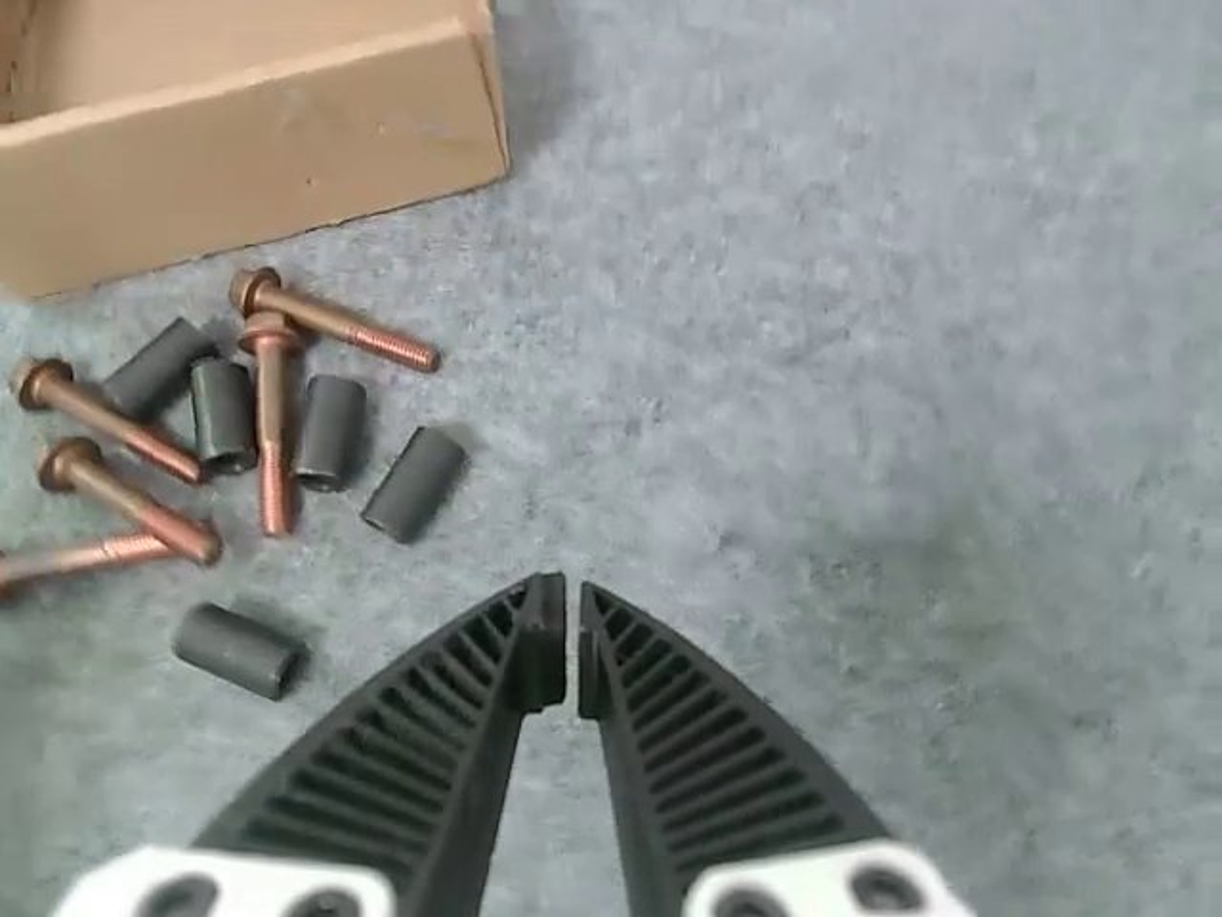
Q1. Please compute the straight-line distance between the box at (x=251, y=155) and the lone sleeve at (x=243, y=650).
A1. 15.6 centimeters.

